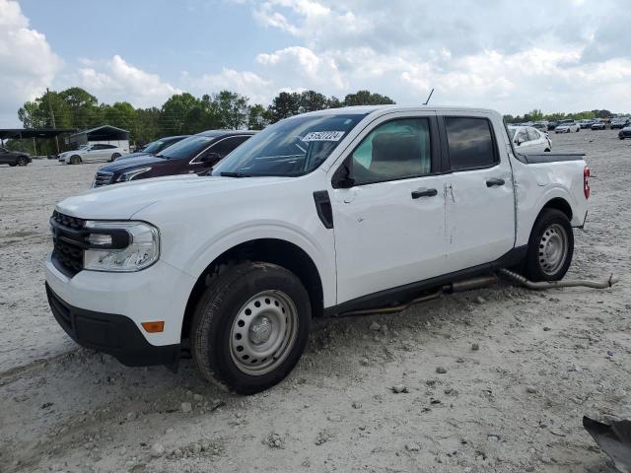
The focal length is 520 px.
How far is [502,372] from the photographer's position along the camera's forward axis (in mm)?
3588

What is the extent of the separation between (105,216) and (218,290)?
780 mm

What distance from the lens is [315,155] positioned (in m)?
3.77

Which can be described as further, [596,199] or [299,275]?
[596,199]

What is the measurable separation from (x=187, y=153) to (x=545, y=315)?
737 centimetres

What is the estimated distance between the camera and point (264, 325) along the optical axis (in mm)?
3340

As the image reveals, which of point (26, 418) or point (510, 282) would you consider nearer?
point (26, 418)

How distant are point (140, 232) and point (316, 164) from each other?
1.34 meters

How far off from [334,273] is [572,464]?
5.78ft

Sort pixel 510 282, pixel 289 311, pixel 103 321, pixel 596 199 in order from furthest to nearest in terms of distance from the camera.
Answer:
pixel 596 199, pixel 510 282, pixel 289 311, pixel 103 321

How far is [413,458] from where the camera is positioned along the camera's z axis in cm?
269

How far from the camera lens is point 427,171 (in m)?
4.18

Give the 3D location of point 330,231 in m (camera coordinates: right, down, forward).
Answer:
(0.10, -0.04, 3.52)

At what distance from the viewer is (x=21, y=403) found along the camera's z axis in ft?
11.2

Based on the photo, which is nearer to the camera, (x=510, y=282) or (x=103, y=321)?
(x=103, y=321)

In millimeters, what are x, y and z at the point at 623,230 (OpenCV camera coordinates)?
(4811, -100, 8055)

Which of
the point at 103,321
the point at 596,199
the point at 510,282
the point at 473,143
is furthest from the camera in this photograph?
the point at 596,199

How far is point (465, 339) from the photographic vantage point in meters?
4.21

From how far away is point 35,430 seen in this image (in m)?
3.09

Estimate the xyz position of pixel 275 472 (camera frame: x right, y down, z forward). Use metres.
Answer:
(-0.20, 1.20, 2.62)

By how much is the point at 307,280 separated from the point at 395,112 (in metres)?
1.52

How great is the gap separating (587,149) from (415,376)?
101 feet

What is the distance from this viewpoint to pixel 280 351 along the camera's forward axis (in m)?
3.45
